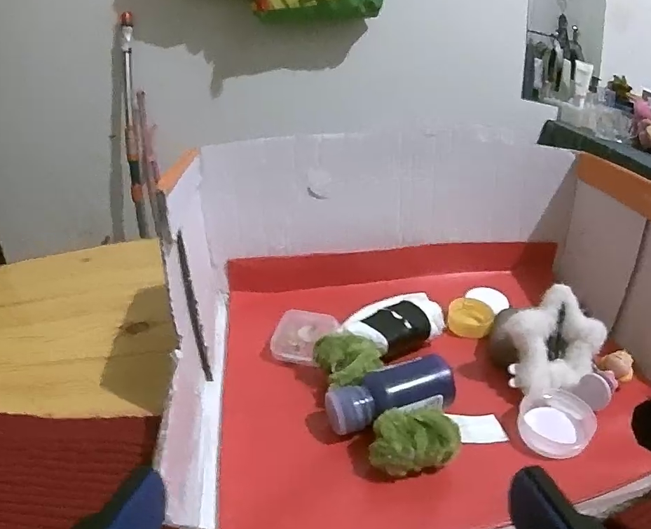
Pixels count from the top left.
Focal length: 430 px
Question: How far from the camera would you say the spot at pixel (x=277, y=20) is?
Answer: approx. 1.122 metres

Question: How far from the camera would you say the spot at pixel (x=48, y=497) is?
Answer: approx. 0.155 metres

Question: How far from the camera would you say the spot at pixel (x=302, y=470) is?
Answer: approx. 0.170 metres

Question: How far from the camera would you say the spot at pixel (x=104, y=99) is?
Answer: approx. 1.293 metres

